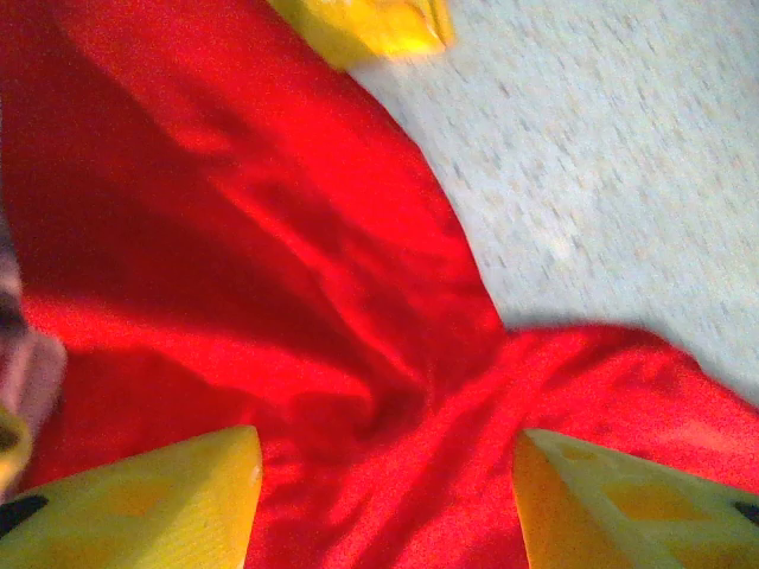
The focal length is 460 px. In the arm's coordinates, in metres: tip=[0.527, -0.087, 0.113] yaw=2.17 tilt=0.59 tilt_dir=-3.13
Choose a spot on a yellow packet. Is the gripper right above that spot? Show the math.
Yellow packet: pixel (349, 32)
Where the gripper would land: (305, 375)
Offset right in the picture ≈ 0.012 m
Offset up in the picture ≈ 0.127 m
Picture right, in the arm's axes = (cos(yaw), sin(yaw)) = (cos(2.17), sin(2.17)) = (-0.564, 0.826)
Picture up, in the arm's axes = (-sin(yaw), cos(yaw)) = (-0.826, -0.564)
Move = offset right × picture right + offset up × picture up = 0.012 × (-0.564, 0.826) + 0.127 × (-0.826, -0.564) = (-0.112, -0.062) m
Target = tip + move = (0.527, -0.087) + (-0.112, -0.062) = (0.415, -0.149) m
Distance to move = √((-0.112)² + (-0.062)²) = 0.128 m
Lined up (within 0.02 m)? 0.128 ≥ 0.02, so no
